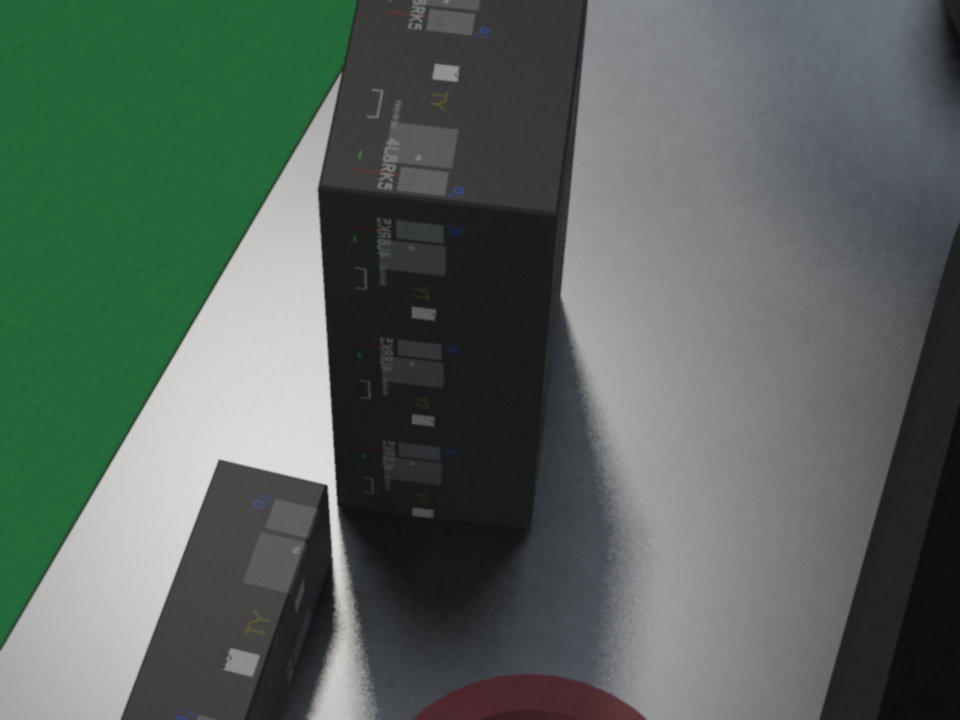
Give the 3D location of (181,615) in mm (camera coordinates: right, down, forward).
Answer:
(-89, 76, 663)

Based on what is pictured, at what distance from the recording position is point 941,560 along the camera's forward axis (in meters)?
0.73

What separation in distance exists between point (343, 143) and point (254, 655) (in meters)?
0.16

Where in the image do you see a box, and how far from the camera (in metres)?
[447, 250], 0.611 metres

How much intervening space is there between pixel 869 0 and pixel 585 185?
0.15 m

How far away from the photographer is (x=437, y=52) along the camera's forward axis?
0.62 meters

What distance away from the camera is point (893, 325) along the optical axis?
78.4cm

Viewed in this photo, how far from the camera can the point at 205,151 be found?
2.02 m

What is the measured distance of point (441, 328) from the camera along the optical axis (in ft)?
2.11

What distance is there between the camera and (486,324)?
638 mm

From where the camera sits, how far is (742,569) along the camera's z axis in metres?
0.73

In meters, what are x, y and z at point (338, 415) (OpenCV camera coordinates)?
(-0.044, 0.017, 0.689)

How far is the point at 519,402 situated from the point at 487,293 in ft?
0.18

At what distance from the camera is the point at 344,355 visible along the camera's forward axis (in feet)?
2.17

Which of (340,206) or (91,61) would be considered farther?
(91,61)

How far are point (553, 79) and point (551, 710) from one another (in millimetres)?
193

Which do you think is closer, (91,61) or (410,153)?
(410,153)

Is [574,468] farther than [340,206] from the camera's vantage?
Yes
